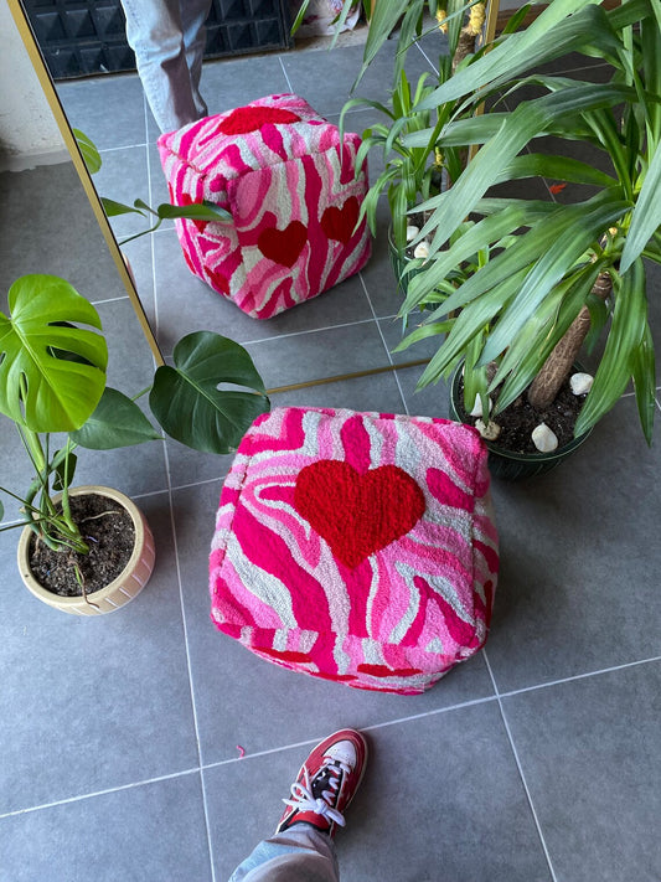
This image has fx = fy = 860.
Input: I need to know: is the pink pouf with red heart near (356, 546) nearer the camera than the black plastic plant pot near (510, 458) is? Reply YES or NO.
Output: YES.
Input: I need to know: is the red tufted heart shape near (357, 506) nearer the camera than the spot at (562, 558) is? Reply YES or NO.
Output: YES.
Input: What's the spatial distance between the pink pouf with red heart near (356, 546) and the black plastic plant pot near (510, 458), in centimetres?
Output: Around 42.2 cm.
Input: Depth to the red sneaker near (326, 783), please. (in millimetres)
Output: Around 1503 mm.
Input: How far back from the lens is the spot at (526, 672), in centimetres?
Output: Around 164.9 cm.
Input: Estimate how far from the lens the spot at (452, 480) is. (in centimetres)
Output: Around 147.6 cm.
